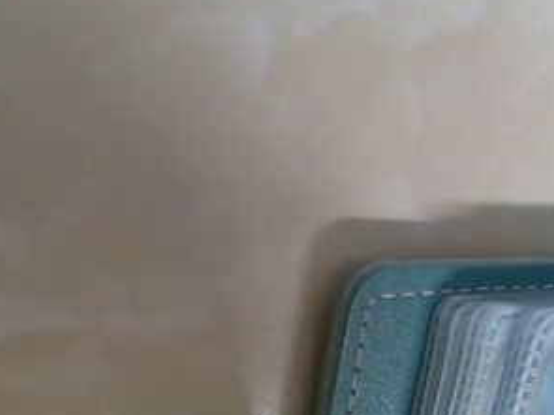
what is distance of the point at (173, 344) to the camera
3.1 inches
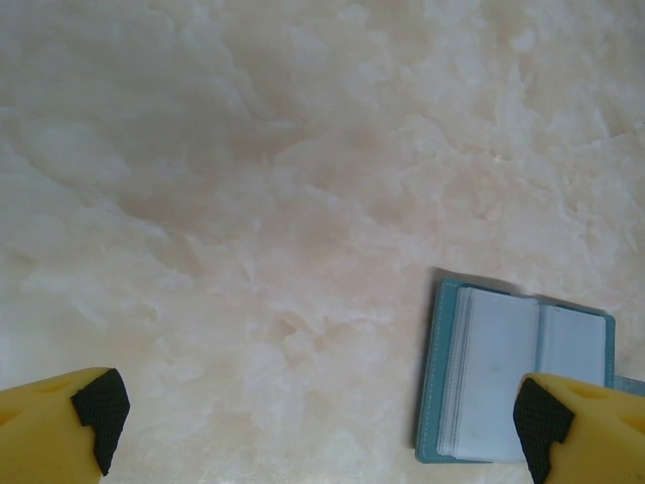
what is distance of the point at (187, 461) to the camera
7.3 inches
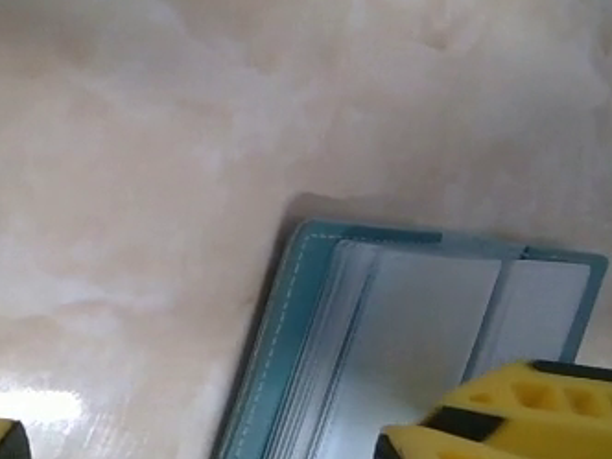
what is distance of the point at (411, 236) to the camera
7.7 inches
